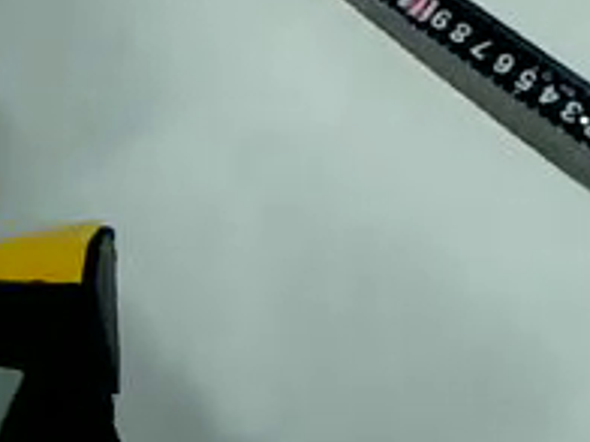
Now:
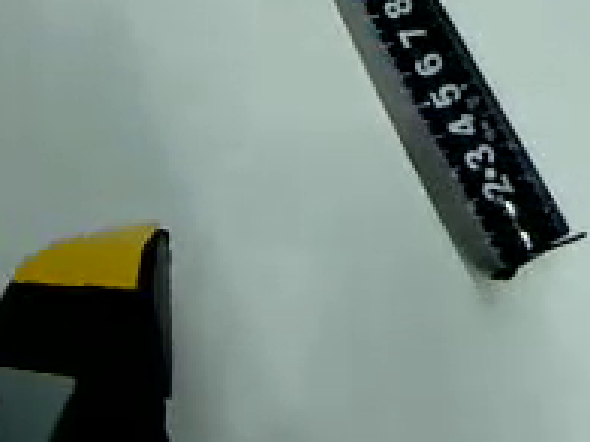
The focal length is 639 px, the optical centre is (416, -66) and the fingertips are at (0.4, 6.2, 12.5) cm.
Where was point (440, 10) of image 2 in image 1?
[492, 19]
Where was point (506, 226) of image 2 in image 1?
out of view
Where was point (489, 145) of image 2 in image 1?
[574, 100]
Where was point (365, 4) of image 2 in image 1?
[437, 41]
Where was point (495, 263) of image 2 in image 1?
out of view
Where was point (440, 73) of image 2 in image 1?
[515, 65]
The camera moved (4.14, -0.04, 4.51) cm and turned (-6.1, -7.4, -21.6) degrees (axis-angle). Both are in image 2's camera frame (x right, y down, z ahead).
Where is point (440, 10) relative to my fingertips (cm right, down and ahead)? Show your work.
Same point in image 1: (492, 19)
Lens distortion: small
Corrected for the turn = (492, 19) rotated by (6.1, 7.4, 21.6) degrees = (550, -9)
Shift in x = 550 - 440 = 110 px
Pixels from centre = 550 - 416 = 134 px
Depth = (focal length * move right - pixels from centre * move ahead) / shift = (639 * 4.14 - 134 * 4.51) / 110 = (2645.46 - 604.34) / 110 = 2041.12 / 110 = 18.6 cm
Right of the camera = (x - centre x) * depth / focal length = (440 - 416) * 18.6 / 639 = 0.7 cm
Down from the camera = (y - centre y) * depth / focal length = (10 - (-66)) * 18.6 / 639 = 2.2 cm
Offset = (right, down, depth) - fingertips = (0.7, 2.2, 18.6) - (0.4, 6.2, 12.5) = (0.3, -4.0, 6.1) cm
If I closed now, would that point be between the fingertips? no
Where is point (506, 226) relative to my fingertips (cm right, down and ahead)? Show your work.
Same point in image 1: out of view, so can't triangulate
Estimated depth ≈ 15.3 cm
Right of the camera ≈ 2.4 cm
Down from the camera ≈ 7.6 cm
Offset = (right, down, depth) - fingertips = (2.4, 7.6, 15.3) - (0.4, 6.2, 12.5) = (2.0, 1.4, 2.8) cm
If I closed now, would that point be between the fingertips? no
